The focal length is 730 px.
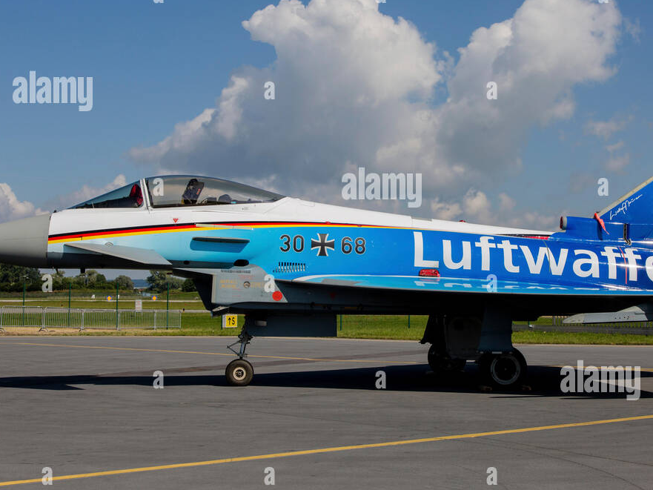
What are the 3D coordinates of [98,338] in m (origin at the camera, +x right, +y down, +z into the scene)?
(-9.85, 4.05, 32.55)

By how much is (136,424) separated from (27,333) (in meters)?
28.0

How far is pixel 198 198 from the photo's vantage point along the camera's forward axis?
14.6 m

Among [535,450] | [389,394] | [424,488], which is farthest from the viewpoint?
[389,394]

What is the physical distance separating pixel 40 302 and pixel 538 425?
65.8 m

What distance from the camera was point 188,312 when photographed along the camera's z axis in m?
63.7

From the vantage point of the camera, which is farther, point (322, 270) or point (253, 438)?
point (322, 270)

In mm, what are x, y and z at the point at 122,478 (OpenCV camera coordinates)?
(-1923, 2213, 7127)

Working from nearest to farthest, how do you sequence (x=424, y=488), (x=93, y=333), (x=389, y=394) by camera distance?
(x=424, y=488)
(x=389, y=394)
(x=93, y=333)

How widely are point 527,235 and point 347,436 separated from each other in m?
7.36

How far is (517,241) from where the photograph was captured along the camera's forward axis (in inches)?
581

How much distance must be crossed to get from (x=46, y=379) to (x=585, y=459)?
12.2m

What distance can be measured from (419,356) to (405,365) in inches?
101

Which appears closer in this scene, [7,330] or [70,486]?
[70,486]

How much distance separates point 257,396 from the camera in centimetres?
1328

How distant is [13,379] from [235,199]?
632cm

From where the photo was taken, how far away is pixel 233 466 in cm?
762

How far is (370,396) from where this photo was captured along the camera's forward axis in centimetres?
1345

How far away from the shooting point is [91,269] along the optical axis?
14.4 meters

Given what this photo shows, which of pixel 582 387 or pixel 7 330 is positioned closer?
pixel 582 387

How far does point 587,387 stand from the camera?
14829 mm

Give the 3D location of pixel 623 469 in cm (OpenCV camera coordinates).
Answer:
(306, 232, 734)

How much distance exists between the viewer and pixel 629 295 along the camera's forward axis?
542 inches
